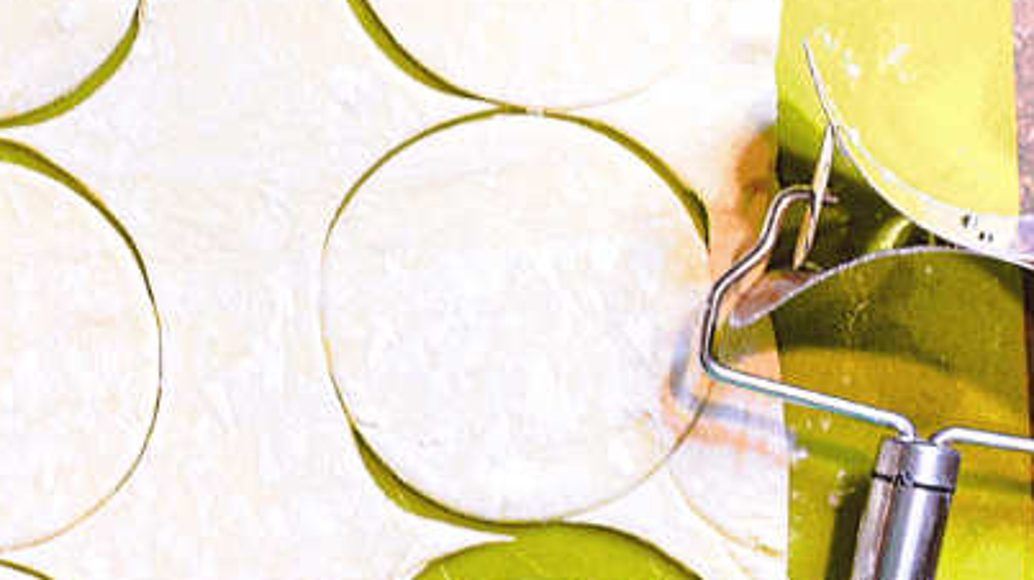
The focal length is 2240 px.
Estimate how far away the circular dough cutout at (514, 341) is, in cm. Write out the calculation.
Opposite edges: (514, 112), (514, 523)
True span ≈ 9.3 cm
Span in the image = 523 - 112 = 411 px
Distance from the camera = focal length * true span / span in the image = 2240 * 9.3 / 411 = 50.7 cm
